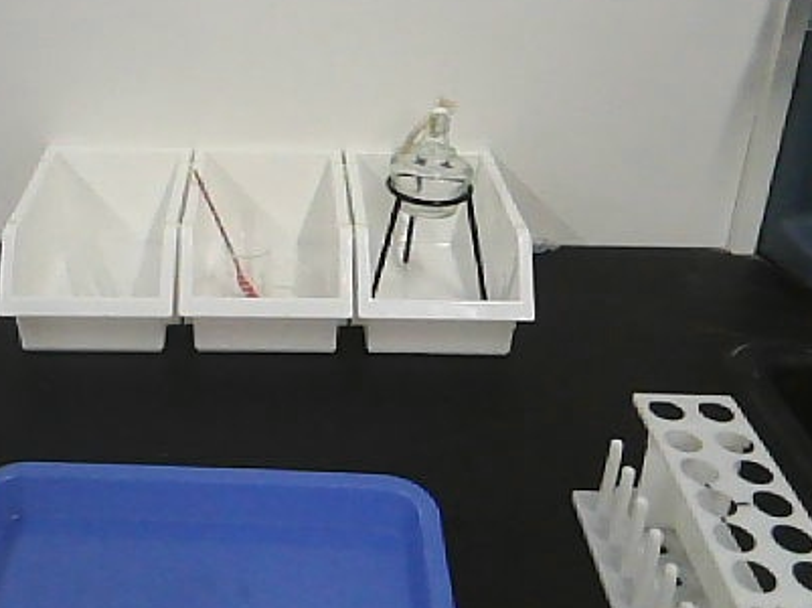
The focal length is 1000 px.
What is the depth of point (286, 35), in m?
1.01
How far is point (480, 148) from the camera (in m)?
1.04
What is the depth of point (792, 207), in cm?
103.7
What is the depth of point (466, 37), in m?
1.00
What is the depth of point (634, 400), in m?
0.70
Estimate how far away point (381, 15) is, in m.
0.99
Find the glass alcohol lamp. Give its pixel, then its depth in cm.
(434, 185), 94.1 cm
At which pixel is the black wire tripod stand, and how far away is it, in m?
(397, 197), 1.047 m
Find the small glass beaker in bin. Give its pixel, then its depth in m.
(250, 258), 1.044 m
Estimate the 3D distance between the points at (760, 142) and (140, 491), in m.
0.73
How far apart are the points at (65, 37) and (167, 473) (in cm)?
47.6
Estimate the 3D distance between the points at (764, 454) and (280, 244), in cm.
54.8
